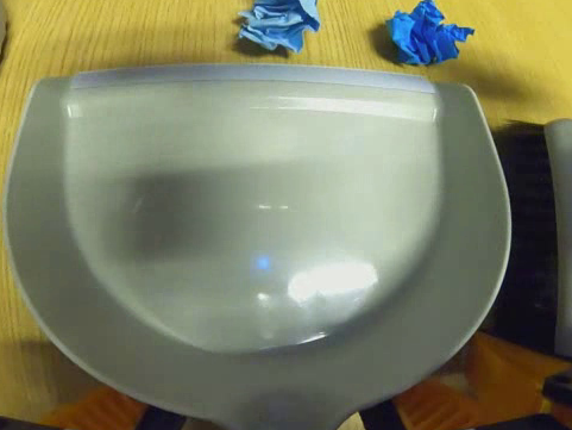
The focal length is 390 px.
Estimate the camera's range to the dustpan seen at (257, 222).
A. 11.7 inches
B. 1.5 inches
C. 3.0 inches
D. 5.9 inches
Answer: D. 5.9 inches
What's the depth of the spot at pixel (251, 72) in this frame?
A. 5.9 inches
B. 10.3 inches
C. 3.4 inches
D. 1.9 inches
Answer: A. 5.9 inches
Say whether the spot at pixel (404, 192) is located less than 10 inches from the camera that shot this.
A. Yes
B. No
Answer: A. Yes
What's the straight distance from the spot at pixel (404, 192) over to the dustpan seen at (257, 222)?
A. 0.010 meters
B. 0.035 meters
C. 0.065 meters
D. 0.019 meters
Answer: C. 0.065 meters
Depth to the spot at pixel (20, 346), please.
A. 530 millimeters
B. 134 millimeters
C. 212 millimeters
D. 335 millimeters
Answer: B. 134 millimeters
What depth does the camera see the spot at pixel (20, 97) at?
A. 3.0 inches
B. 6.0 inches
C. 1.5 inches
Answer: B. 6.0 inches
